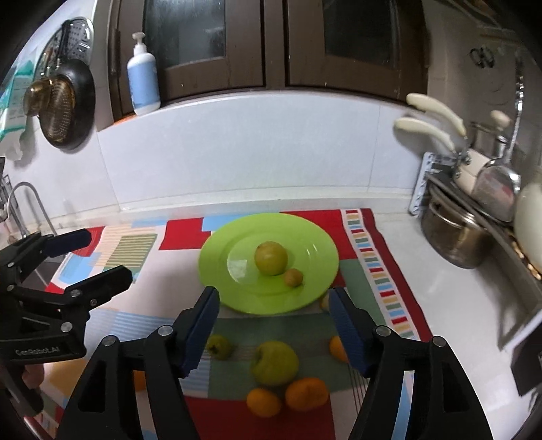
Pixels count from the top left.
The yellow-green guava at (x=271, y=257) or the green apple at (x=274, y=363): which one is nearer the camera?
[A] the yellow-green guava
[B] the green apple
[B] the green apple
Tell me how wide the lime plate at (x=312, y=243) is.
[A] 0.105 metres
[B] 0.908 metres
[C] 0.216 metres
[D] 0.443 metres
[C] 0.216 metres
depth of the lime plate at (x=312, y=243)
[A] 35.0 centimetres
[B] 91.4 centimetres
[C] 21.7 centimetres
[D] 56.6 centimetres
[A] 35.0 centimetres
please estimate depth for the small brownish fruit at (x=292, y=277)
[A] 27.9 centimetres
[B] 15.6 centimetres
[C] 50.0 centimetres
[A] 27.9 centimetres
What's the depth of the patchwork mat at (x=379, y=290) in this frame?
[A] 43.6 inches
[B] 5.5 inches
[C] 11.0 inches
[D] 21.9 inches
[C] 11.0 inches
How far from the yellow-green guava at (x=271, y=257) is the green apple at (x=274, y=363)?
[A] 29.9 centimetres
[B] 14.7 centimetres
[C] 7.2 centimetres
[B] 14.7 centimetres
